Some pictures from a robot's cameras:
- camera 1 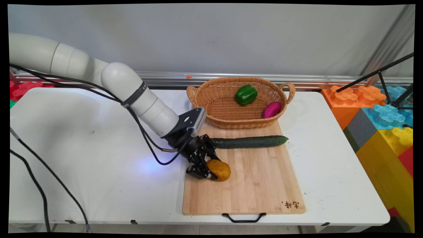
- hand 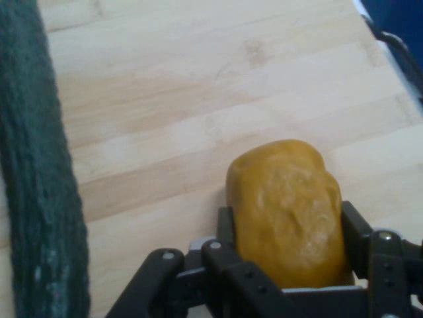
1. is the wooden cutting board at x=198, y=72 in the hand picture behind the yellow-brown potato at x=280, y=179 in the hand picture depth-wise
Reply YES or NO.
YES.
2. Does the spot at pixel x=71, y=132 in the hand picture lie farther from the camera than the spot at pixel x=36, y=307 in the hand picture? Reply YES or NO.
YES.
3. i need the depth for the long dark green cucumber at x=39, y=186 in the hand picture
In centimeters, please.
18 centimetres.
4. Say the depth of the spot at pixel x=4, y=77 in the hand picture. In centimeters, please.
20 centimetres.
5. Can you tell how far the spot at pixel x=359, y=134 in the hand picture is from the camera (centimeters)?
25 centimetres.
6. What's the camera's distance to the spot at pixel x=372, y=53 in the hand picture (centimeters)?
27 centimetres.
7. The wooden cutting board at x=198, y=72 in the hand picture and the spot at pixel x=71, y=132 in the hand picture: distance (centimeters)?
9 centimetres.
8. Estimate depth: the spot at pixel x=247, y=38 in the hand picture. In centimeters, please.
27 centimetres.
